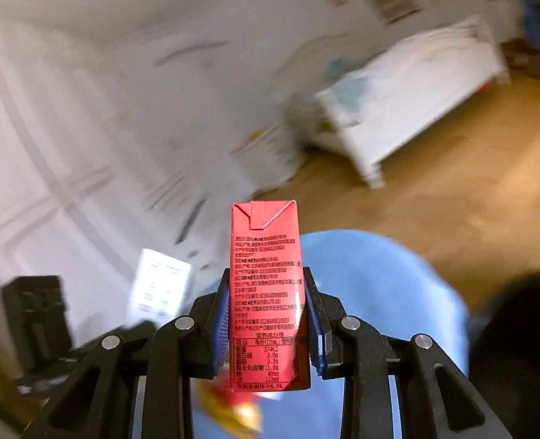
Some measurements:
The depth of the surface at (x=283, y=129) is 2824 millimeters.
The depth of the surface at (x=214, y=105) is 2750 millimeters.
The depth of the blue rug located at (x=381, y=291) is 306 millimeters.
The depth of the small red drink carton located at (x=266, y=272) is 106 millimeters.
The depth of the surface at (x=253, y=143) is 2583 millimeters.
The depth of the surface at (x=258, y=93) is 3095 millimeters.
